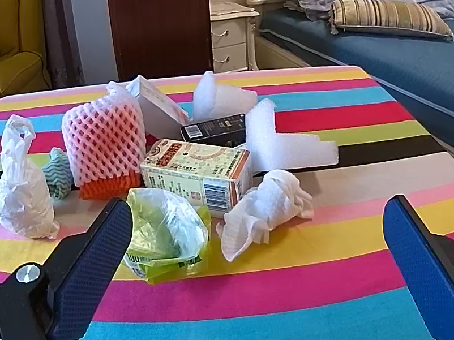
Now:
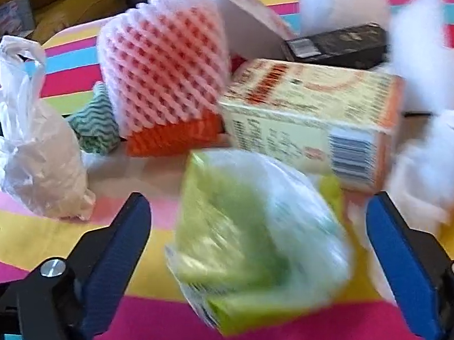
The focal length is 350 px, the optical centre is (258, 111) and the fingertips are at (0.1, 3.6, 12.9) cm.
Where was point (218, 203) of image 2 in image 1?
[143, 216]
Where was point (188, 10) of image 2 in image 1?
[121, 107]
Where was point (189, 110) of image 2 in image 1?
[120, 170]
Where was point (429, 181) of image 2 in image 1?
[259, 208]
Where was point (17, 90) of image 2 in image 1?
[15, 149]
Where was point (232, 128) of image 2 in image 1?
[148, 181]
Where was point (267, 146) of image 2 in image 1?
[168, 190]
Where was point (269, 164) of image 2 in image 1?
[170, 195]
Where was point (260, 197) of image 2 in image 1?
[165, 213]
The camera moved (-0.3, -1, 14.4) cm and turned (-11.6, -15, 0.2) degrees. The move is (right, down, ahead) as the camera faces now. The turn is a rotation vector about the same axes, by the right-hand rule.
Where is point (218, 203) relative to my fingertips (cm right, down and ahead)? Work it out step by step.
Match in image 1: (143, 216)
Lens distortion: too large to triangulate
Depth: about 14.2 cm
Right of the camera: about -1.7 cm
Down from the camera: about 3.9 cm
From the fingertips = (right, down, depth) - fingertips = (-1.7, 3.9, 14.2) - (0.1, 3.6, 12.9) = (-1.8, 0.3, 1.3) cm
Between the fingers? maybe
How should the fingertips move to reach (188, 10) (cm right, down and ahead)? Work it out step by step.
Match in image 1: (121, 107)
Lens distortion: too large to triangulate
Depth: about 21.9 cm
Right of the camera: about -4.6 cm
Down from the camera: about -6.6 cm
From the fingertips = (right, down, depth) - fingertips = (-4.6, -6.6, 21.9) - (0.1, 3.6, 12.9) = (-4.7, -10.2, 9.0) cm
Between the fingers? no
